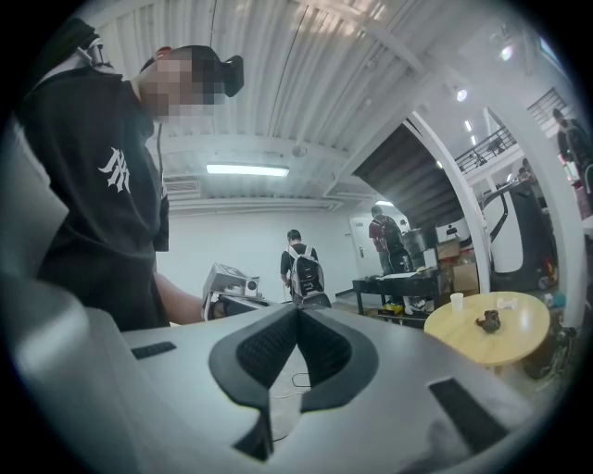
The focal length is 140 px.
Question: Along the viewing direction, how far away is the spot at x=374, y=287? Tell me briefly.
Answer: The depth of the spot at x=374, y=287 is 1.29 metres.

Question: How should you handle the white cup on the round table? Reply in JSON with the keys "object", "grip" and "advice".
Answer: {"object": "white cup", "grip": "gentle, around the sides", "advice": "Keep it upright in case it holds liquid, and avoid squeezing hard enough to crush it."}

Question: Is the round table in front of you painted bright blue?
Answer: No

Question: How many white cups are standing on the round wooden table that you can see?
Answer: One

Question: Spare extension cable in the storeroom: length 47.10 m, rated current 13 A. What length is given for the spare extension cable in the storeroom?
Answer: 47.10 m

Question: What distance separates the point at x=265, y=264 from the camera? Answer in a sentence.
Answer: The camera is separated from the point at x=265, y=264 by 2.88 metres.

